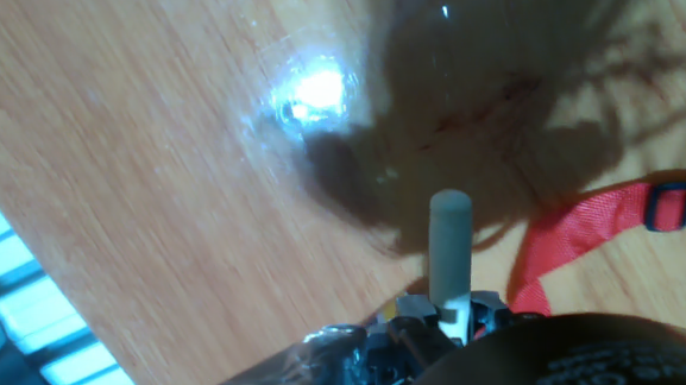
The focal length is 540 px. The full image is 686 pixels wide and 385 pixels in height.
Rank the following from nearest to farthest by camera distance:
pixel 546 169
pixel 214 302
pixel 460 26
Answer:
pixel 460 26 < pixel 546 169 < pixel 214 302

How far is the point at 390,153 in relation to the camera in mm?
256

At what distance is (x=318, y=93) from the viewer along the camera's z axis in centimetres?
24.7

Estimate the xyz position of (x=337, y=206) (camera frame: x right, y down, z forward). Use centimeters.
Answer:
(-0.3, 0.7, 26.5)

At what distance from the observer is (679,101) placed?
246 millimetres

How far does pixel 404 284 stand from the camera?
0.917 ft

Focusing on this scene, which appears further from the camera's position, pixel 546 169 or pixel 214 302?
pixel 214 302

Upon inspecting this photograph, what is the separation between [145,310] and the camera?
11.19 inches

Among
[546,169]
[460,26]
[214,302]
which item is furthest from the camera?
[214,302]

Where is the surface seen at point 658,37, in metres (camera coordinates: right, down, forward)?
(0.140, -0.069, 0.237)

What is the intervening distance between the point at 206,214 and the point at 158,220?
0.93 inches

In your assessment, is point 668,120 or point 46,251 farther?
point 46,251

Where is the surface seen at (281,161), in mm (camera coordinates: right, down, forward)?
(-30, -15, 258)

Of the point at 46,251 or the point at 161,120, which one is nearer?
the point at 161,120

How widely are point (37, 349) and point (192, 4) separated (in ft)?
0.663

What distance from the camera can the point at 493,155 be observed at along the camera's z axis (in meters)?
0.256

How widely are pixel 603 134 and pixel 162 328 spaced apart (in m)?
0.242

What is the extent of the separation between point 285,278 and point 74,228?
0.349ft

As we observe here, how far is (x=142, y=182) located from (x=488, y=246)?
173 mm

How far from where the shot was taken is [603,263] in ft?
0.901

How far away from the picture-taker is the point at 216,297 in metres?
0.282

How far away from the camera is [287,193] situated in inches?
10.35
